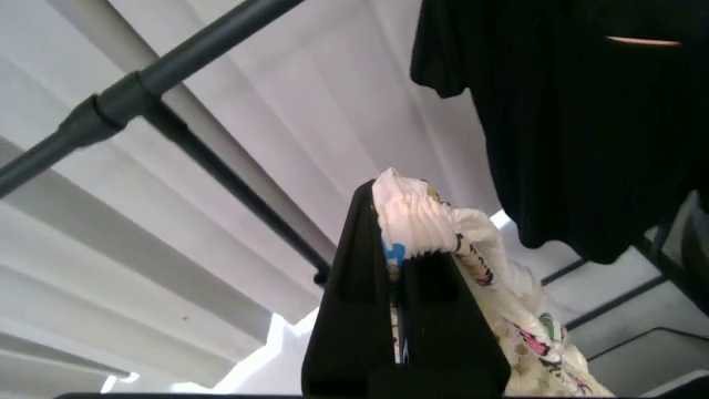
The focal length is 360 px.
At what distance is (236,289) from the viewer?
1.094m

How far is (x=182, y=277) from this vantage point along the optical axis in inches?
38.67

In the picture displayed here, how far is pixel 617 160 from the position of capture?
0.500 m

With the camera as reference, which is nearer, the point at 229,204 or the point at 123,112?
the point at 123,112

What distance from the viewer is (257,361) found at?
1.325 meters

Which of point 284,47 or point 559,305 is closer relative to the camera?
point 284,47

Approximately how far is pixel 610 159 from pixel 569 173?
0.080 meters

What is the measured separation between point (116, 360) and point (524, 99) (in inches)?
50.72

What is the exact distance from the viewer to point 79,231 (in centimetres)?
77.5

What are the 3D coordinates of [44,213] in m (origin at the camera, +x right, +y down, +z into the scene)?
(-0.618, 0.027, 0.722)

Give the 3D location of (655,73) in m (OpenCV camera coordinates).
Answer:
(0.332, -0.137, 0.384)

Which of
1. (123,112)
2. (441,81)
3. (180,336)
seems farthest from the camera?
(180,336)

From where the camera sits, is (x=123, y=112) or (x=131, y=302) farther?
(x=131, y=302)

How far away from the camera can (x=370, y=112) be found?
78.5cm

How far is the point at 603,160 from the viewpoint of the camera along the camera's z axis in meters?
0.515

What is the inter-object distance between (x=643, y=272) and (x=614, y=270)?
6.9cm

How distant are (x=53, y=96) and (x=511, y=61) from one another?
0.713 m

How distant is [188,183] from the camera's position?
79.8 cm

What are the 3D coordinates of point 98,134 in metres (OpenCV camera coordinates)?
(-0.241, -0.063, 0.342)

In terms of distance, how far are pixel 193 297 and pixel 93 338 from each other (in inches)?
10.77

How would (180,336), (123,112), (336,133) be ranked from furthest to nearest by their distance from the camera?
(180,336) → (336,133) → (123,112)

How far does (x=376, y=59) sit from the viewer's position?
2.303 feet

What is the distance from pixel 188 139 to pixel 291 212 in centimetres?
65.1
